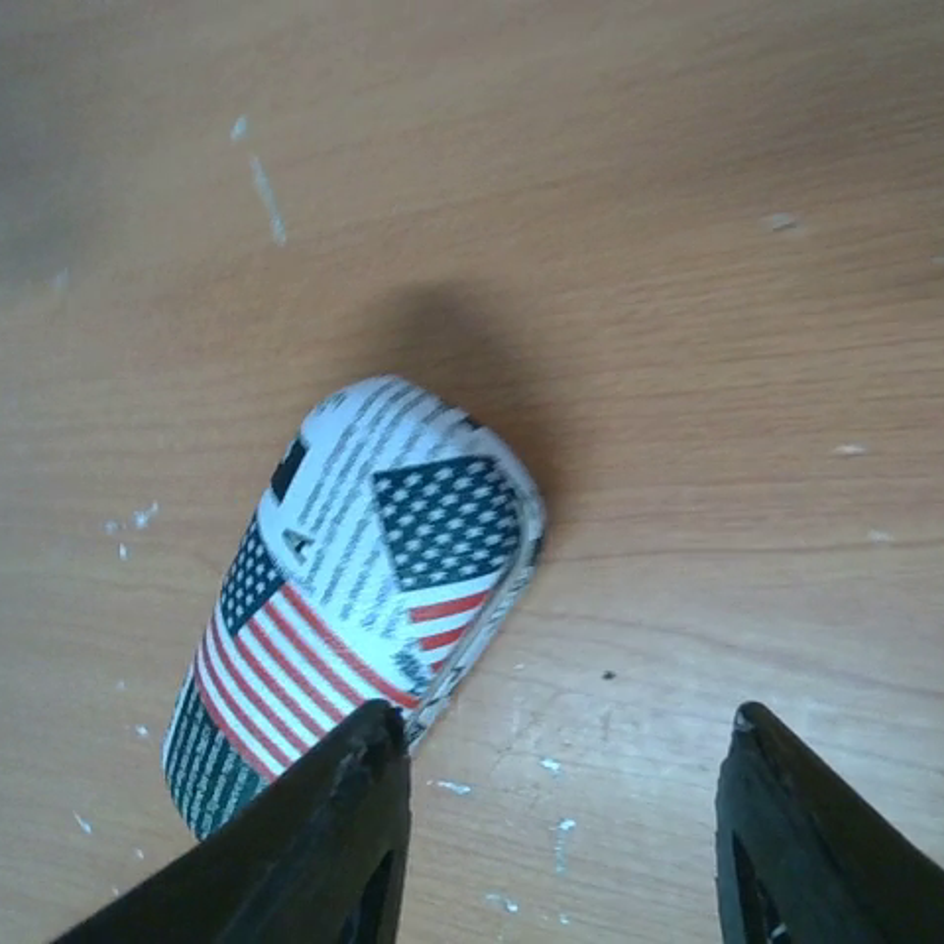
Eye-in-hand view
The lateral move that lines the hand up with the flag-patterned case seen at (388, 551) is 3.7 cm to the left.
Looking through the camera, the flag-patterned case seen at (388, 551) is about 16.2 cm away.
